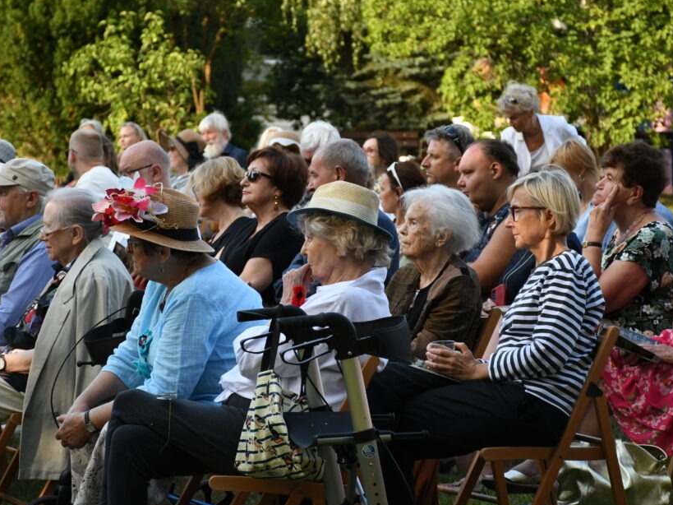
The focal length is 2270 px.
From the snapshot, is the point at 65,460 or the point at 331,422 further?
the point at 65,460

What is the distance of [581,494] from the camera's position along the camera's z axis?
9803mm

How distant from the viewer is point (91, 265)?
10296 mm

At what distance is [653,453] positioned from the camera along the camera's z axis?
9.91m

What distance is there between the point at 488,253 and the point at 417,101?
36716 mm

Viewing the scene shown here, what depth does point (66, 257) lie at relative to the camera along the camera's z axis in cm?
1073

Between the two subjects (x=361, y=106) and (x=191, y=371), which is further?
(x=361, y=106)

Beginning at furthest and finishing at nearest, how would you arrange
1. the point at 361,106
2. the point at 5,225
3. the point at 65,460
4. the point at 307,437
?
the point at 361,106 > the point at 5,225 > the point at 65,460 > the point at 307,437

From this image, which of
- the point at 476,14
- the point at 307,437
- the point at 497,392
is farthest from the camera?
the point at 476,14

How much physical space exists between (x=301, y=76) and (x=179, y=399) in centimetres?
4304

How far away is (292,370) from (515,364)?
975 mm

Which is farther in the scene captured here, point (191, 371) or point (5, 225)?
point (5, 225)

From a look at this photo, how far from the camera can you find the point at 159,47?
120ft

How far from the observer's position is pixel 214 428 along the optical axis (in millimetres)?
7782

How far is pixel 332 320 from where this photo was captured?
659 cm

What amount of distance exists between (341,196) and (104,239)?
9.28ft

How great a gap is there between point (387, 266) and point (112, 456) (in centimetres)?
136

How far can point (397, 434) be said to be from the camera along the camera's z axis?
6.74 m

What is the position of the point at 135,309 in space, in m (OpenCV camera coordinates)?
(-0.87, 0.25, 9.81)

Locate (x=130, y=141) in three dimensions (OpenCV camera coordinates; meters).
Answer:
(-1.96, -1.06, 21.55)

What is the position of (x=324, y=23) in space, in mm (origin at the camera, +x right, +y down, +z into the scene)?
(-216, -4299, 42712)

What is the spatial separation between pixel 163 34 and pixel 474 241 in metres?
27.2

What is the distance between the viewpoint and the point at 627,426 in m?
10.5
